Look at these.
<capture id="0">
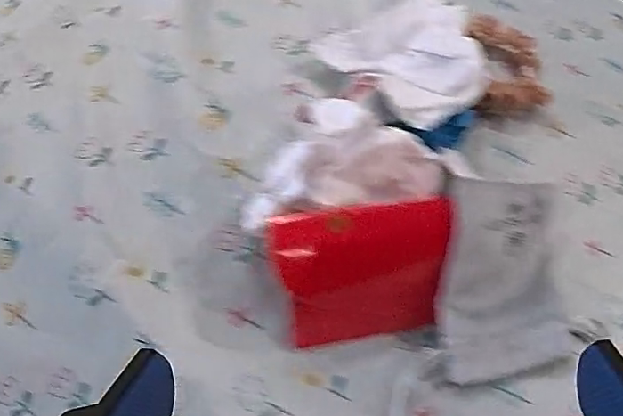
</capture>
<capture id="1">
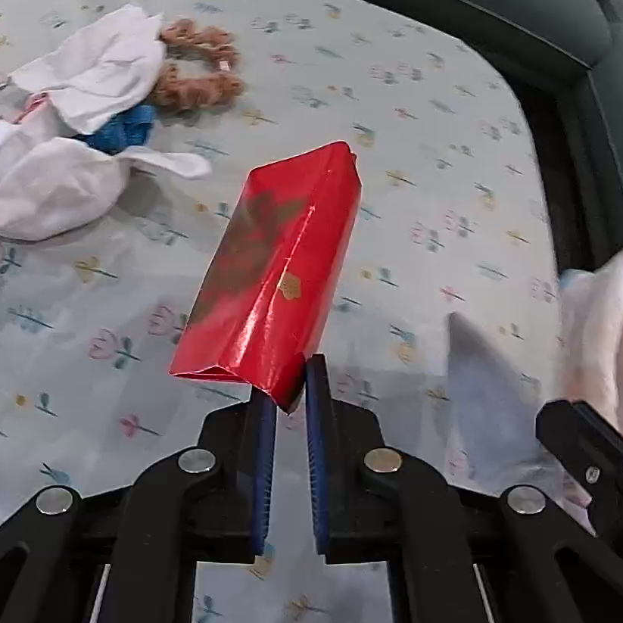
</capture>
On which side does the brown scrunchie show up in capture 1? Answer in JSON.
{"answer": "left"}

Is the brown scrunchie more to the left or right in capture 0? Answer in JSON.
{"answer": "right"}

